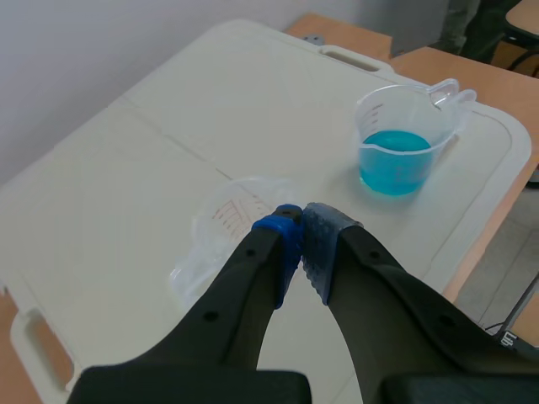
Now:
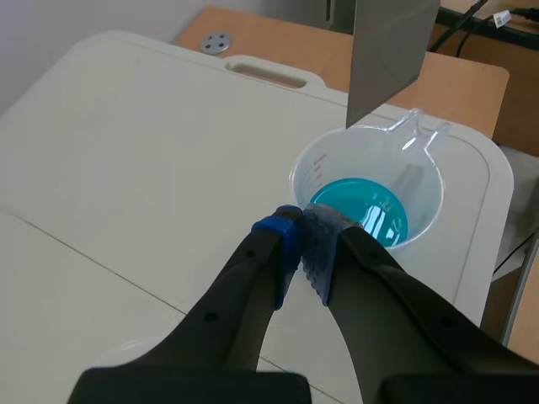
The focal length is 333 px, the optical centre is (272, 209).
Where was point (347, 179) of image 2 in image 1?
[395, 130]
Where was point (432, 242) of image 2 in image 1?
[452, 184]
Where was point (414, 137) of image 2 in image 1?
[445, 97]
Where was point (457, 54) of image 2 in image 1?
[533, 74]
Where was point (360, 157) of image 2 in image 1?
[407, 112]
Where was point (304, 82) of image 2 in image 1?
[378, 68]
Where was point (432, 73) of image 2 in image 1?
[500, 87]
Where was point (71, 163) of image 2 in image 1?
[199, 103]
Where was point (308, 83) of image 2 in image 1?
[381, 69]
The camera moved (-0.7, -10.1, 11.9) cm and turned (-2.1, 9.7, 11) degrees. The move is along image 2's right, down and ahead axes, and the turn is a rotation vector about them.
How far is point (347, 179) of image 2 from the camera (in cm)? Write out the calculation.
Same point in image 1: (395, 130)
Lens distortion: small
Without the rotation = (395, 130) rotated by (2.1, -9.7, -11) degrees = (318, 105)
Disparity in y = 105 - 179 = -74 px
Pixels from centre = 105 - 209 = -104 px
Depth = (focal length × move down - pixels from centre × move ahead) / disparity = (333 × (-10.1) - (-104) × 11.9) / (-74) = (-3363.3 - (-1237.6)) / (-74) = -2125.7 / (-74) = 28.7 cm
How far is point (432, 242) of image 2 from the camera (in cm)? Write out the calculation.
Same point in image 1: (452, 184)
Lens distortion: small
Without the rotation = (452, 184) rotated by (2.1, -9.7, -11) degrees = (377, 147)
Disparity in y = 147 - 242 = -95 px
Pixels from centre = 147 - 209 = -62 px
Depth = (focal length × move down - pixels from centre × move ahead) / disparity = (333 × (-10.1) - (-62) × 11.9) / (-95) = (-3363.3 - (-737.8)) / (-95) = -2625.5 / (-95) = 27.6 cm
